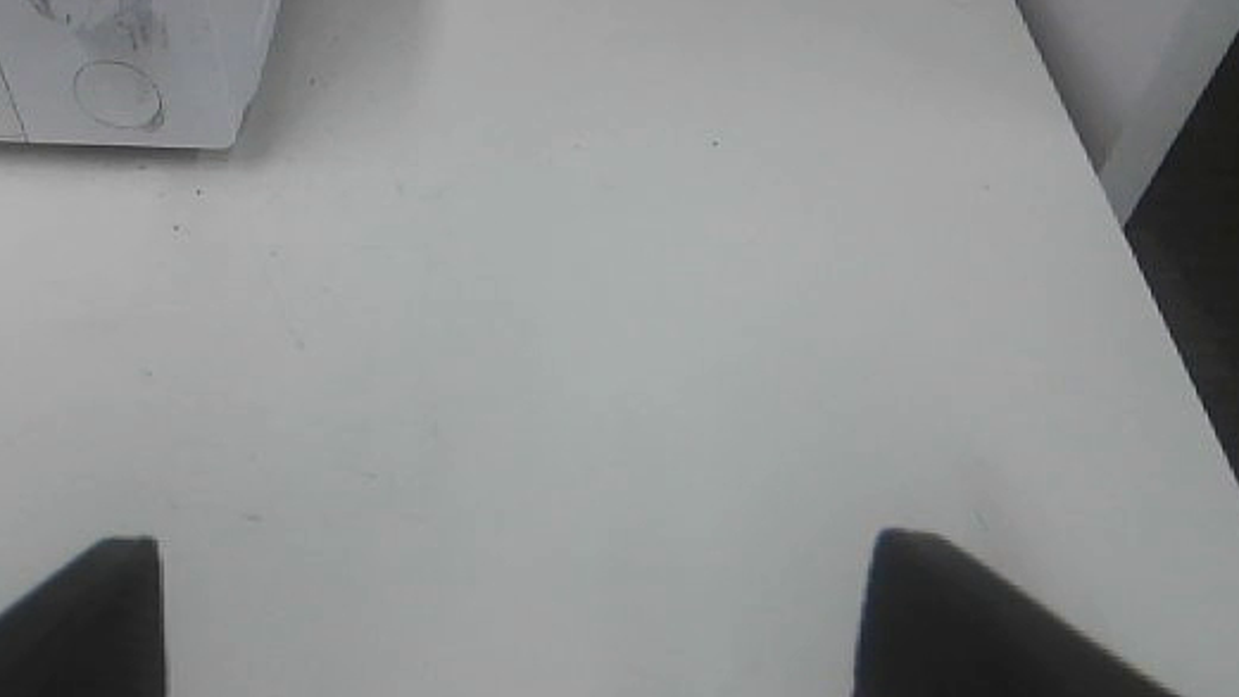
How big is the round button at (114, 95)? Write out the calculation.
Physical size ≈ 3.6 cm
Opposite edges: (77, 95), (160, 95)
Size in pixels = 160 - 77 = 83 px
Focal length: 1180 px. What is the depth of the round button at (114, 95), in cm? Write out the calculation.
Depth = focal length * physical size / size in pixels = 1180 * 3.6 / 83 = 51.2 cm
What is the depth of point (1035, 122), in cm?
58.6
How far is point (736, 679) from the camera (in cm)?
38.4
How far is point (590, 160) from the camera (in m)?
0.558
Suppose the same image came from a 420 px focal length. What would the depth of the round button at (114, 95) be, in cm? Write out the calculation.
Depth = focal length * physical size / size in pixels = 420 * 3.6 / 83 = 18.2 cm
